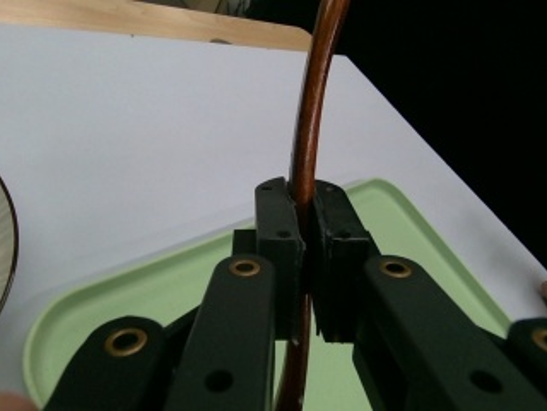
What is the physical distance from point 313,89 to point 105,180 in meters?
0.195

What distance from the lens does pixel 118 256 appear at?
0.723 ft

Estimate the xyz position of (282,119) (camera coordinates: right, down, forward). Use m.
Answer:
(0.010, -0.095, 0.410)

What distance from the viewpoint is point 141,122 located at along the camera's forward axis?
29.6 centimetres

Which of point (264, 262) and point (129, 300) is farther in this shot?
point (129, 300)

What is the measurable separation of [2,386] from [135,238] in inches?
3.95

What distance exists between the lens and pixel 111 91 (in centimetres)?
30.0

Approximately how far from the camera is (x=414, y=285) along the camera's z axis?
0.231ft

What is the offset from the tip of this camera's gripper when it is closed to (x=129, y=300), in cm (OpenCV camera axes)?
(-8.7, 5.1, 9.3)

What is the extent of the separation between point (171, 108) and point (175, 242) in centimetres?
13.8

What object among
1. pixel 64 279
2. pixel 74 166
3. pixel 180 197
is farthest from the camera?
pixel 180 197

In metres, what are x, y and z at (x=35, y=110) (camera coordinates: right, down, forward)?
(-0.165, -0.066, 0.249)

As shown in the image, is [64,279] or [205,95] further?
[205,95]

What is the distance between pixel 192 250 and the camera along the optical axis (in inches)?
9.28

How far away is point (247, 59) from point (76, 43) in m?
0.200

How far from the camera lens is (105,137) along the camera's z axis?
268mm

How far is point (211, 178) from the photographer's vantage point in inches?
11.78

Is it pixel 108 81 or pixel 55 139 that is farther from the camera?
pixel 108 81

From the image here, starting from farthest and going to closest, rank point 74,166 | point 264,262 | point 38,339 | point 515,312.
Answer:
point 515,312 → point 74,166 → point 38,339 → point 264,262

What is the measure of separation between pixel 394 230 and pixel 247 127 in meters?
0.183

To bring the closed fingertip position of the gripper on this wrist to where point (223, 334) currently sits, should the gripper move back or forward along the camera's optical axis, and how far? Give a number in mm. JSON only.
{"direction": "back", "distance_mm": 55}

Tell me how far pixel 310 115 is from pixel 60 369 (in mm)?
166

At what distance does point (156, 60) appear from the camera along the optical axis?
1.168ft

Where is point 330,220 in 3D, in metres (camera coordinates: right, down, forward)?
(0.014, 0.003, 0.089)

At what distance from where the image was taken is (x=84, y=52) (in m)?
0.310

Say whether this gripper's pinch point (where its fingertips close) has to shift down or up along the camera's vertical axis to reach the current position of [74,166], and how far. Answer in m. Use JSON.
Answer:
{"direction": "up", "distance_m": 0.027}

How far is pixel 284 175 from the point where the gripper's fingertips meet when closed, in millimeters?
240
